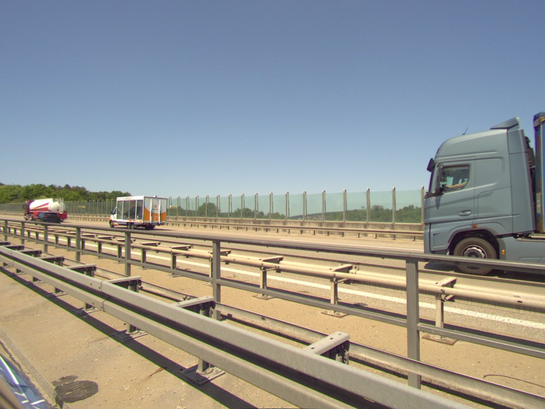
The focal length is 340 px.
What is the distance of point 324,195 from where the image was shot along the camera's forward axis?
2770 cm

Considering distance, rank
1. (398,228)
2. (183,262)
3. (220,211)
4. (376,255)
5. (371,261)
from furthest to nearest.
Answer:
(220,211) > (398,228) > (376,255) > (371,261) > (183,262)

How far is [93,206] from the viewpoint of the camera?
6189 cm

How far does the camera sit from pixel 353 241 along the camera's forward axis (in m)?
23.1

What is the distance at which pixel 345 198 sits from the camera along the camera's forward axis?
26302mm

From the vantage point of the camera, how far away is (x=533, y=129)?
8.20m

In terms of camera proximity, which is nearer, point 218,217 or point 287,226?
point 287,226

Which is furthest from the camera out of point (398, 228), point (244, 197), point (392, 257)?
point (244, 197)

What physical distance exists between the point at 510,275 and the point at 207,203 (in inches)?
1292

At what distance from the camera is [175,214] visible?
99.2 ft

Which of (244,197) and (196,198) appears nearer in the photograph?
(244,197)

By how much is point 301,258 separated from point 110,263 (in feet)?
20.1

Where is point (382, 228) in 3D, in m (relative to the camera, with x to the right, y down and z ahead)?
(7.86, 1.67, 24.13)

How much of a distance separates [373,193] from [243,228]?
14318 mm

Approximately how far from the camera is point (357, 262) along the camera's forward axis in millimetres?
11337

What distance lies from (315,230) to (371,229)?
14.1ft

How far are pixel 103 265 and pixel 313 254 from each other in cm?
766

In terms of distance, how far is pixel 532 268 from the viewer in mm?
8065

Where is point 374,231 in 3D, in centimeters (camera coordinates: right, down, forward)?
(706, 181, 2324)

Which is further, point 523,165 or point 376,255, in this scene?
point 376,255

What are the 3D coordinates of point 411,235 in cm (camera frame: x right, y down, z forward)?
(892, 194, 2154)

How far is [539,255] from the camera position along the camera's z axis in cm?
785

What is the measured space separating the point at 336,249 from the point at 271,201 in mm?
15829
